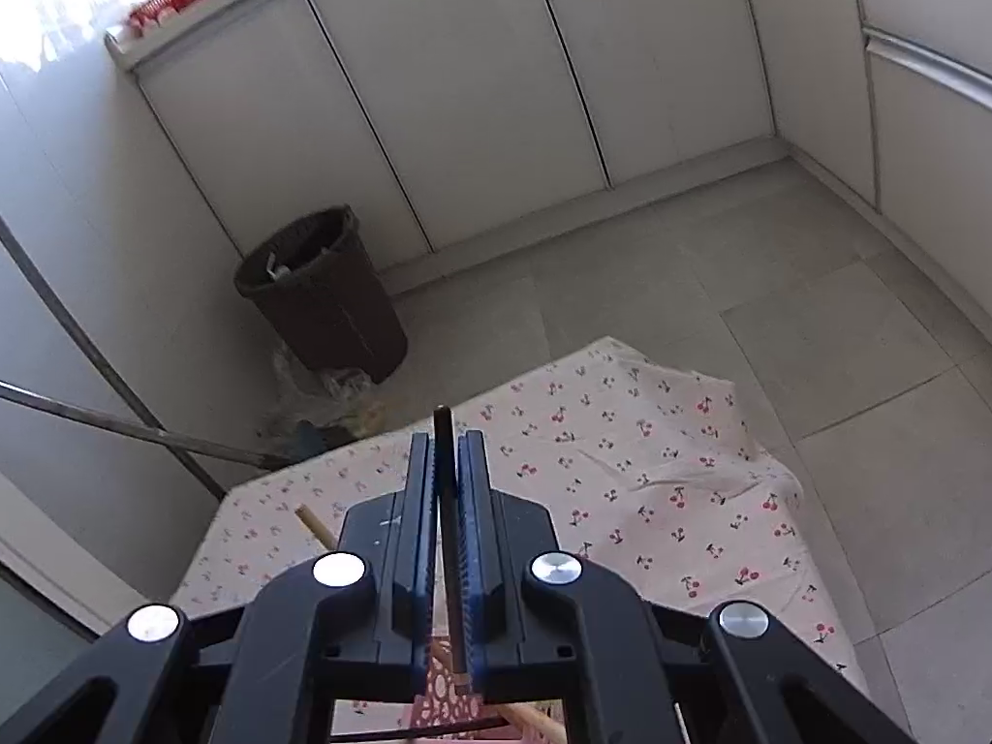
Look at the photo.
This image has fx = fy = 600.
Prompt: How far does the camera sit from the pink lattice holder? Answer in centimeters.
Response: approximately 28.7 centimeters

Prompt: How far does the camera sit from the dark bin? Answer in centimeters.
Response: approximately 103.4 centimeters

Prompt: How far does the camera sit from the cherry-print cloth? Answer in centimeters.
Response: approximately 44.2 centimeters

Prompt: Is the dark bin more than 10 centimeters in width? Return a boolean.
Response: true

